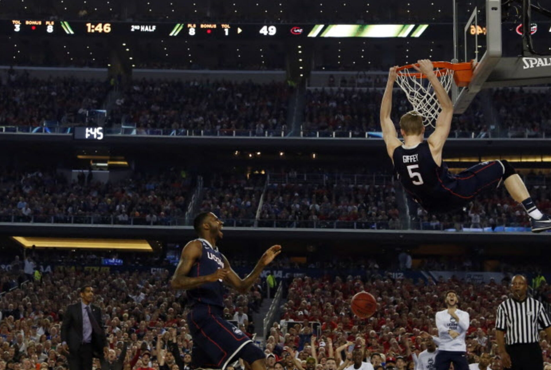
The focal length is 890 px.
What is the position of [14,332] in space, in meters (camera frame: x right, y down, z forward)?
(-7.25, 4.09, 24.50)

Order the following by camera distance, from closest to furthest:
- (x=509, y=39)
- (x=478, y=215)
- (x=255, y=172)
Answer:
(x=509, y=39), (x=478, y=215), (x=255, y=172)

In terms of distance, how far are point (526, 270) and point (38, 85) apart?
2671cm

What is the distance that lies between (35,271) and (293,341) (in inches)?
713

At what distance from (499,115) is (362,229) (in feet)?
33.3

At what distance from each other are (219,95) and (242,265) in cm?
1050

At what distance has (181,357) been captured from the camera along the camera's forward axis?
20.0 meters

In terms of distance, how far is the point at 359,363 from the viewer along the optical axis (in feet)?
52.9

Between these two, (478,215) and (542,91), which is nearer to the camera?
(478,215)

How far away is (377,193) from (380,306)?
1371cm

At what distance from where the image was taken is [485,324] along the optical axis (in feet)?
83.7

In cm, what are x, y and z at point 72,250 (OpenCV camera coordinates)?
(-1003, 324, 4368)

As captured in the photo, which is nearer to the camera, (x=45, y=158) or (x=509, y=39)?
(x=509, y=39)

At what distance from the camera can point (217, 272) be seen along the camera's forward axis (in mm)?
8744

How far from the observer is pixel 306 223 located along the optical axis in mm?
39293

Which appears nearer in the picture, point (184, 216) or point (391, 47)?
point (184, 216)

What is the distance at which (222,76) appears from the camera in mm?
49917

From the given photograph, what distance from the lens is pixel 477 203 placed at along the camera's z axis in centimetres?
3974

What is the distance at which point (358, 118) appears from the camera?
143 ft

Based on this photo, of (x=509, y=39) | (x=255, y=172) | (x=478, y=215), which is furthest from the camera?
(x=255, y=172)

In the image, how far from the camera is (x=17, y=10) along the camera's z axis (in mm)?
49690

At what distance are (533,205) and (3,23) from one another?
40471 mm

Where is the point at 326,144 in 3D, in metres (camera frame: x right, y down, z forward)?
(2.43, -1.92, 42.58)
